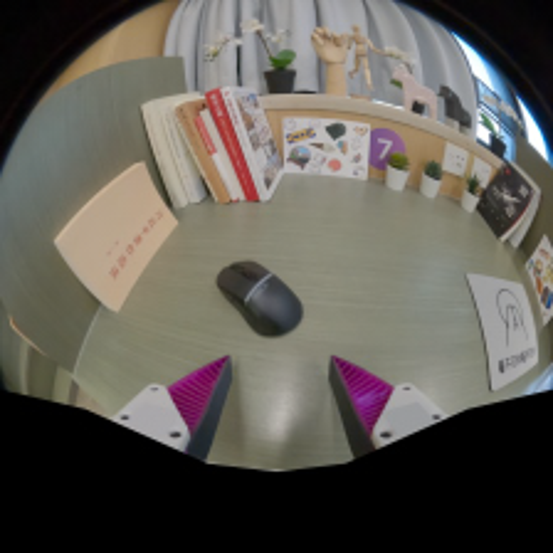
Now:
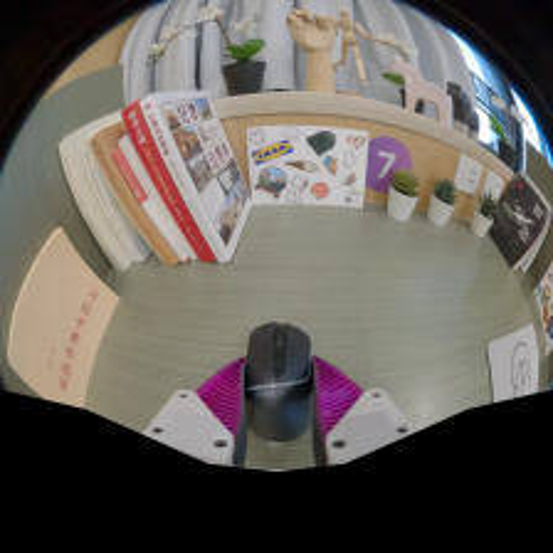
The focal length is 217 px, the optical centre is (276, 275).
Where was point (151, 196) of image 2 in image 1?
[219, 150]
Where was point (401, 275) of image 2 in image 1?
[390, 218]
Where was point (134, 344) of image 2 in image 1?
[191, 246]
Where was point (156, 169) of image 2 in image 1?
[227, 133]
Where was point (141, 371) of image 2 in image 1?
[196, 261]
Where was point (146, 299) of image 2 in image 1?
[203, 222]
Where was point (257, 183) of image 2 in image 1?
[289, 158]
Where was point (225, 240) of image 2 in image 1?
[267, 186]
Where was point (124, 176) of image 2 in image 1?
[201, 135]
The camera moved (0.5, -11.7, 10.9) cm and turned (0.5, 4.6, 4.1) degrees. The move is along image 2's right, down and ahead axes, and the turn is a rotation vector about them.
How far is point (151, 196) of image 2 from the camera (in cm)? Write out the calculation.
In image 1: (219, 150)
Lens distortion: too large to triangulate
Depth by eye ~ 21.3 cm
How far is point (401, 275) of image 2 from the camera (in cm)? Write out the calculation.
In image 1: (390, 218)
Lens distortion: too large to triangulate
Depth by eye ~ 25.9 cm
